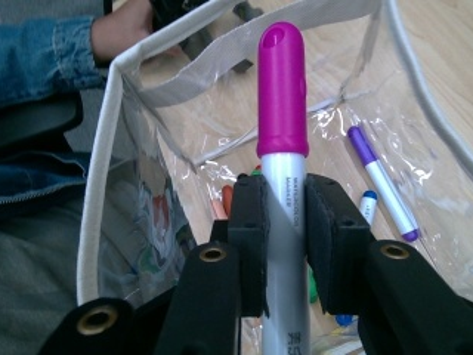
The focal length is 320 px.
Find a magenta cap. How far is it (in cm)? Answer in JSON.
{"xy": [281, 135], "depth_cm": 11.0}
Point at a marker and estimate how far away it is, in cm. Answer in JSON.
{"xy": [401, 215], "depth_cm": 32.3}
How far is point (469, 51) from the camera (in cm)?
38.7
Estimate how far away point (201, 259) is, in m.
0.070
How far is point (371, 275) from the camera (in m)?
0.068
